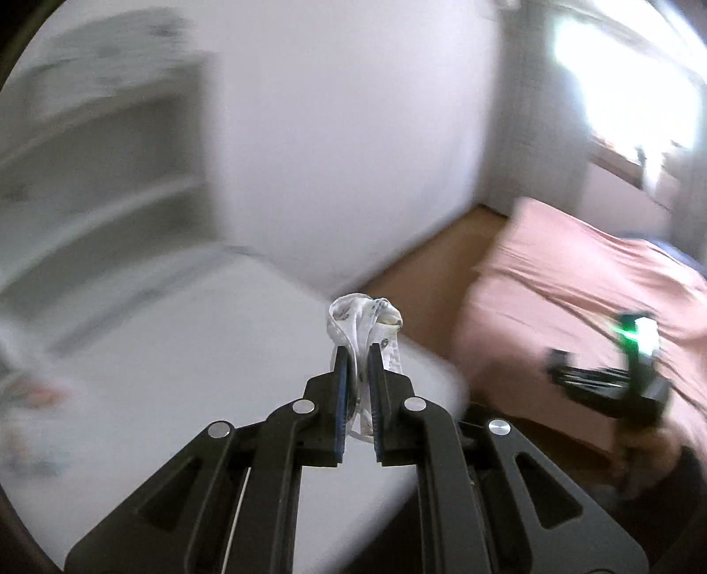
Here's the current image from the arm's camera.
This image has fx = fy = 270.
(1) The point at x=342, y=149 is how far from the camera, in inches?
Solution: 33.2 in
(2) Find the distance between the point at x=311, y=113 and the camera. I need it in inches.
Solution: 26.4 in
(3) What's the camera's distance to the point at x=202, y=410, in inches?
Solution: 8.2 in
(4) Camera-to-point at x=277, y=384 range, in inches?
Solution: 9.7 in
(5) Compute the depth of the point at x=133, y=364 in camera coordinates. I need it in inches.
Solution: 9.0 in
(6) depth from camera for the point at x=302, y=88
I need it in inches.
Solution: 23.7 in
